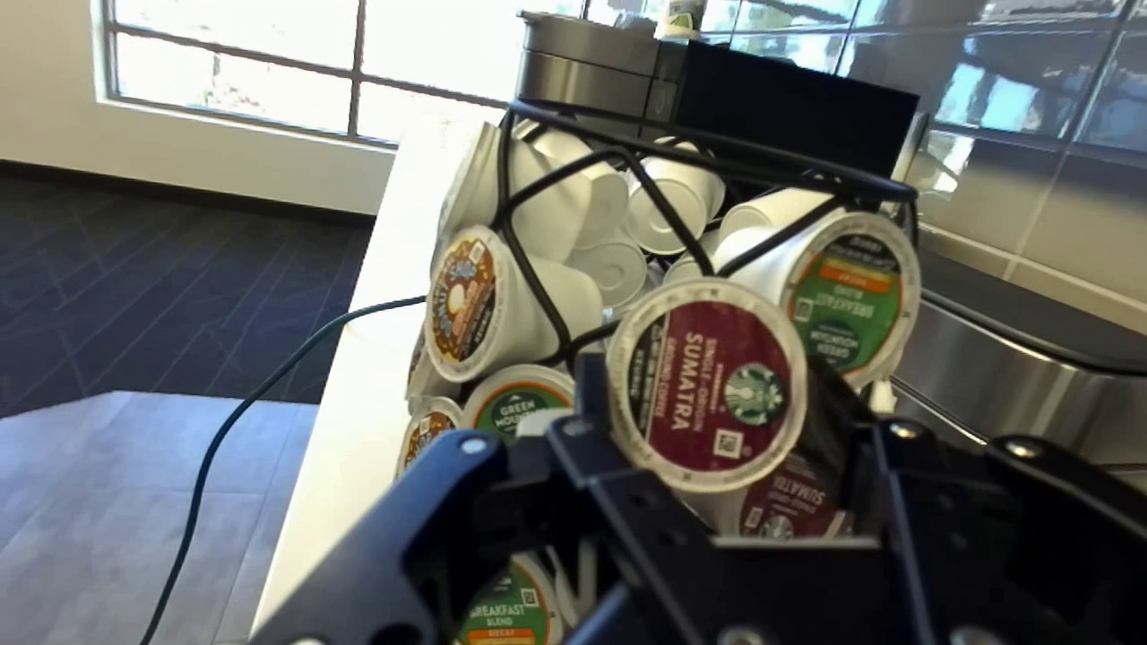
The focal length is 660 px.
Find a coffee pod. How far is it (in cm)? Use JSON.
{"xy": [706, 365], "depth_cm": 15.4}
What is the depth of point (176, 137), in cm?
353.4
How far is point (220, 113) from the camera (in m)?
3.61
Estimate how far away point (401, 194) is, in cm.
120.9
